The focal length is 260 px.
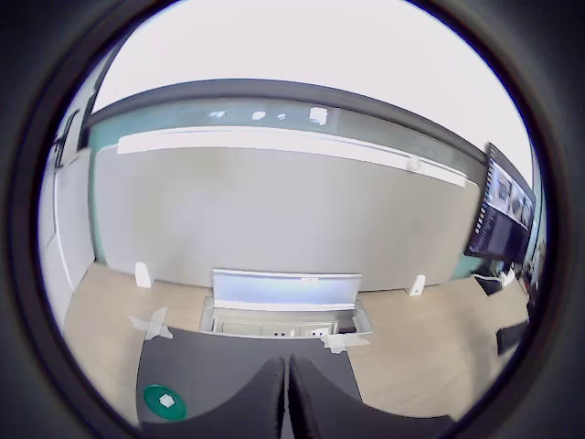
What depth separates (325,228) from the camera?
0.491 meters

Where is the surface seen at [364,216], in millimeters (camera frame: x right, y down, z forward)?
(133, -20, 488)

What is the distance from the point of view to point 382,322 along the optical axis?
1.645ft

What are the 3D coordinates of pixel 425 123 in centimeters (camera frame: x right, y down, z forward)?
(26.4, -21.0, 40.8)

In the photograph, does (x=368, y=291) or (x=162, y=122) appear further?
(x=368, y=291)

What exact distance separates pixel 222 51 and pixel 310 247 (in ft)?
1.406

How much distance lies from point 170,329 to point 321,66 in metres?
0.562

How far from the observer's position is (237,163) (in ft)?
1.373

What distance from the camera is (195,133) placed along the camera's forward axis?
1.259ft

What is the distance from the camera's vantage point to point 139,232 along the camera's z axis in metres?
0.452

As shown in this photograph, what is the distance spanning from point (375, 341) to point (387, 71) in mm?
536

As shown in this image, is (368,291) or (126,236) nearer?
(126,236)

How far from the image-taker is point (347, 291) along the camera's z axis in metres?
0.547

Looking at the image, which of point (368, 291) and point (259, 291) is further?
point (368, 291)

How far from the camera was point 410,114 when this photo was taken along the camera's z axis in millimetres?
400

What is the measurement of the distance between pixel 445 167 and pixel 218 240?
50.5cm

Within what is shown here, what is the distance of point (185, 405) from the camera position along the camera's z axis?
242 millimetres

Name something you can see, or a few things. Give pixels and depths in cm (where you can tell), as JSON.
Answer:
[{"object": "open socket box", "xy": [284, 310], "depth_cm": 53.7}, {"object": "white terminal", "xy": [164, 399]}]
